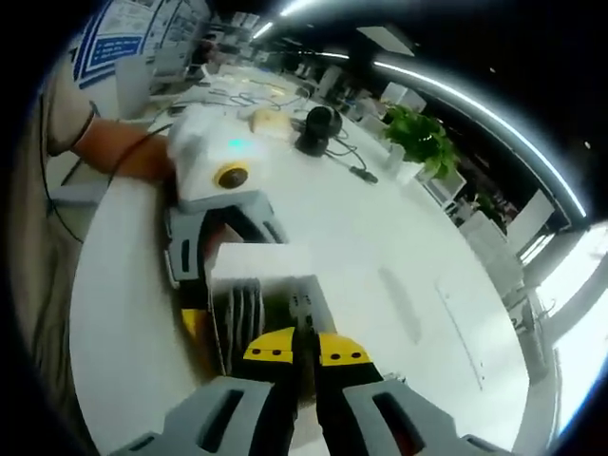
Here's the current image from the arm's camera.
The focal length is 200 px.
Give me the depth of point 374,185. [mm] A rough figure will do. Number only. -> 570
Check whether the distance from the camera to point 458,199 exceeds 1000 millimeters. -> yes
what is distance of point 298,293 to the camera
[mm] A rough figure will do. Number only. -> 139
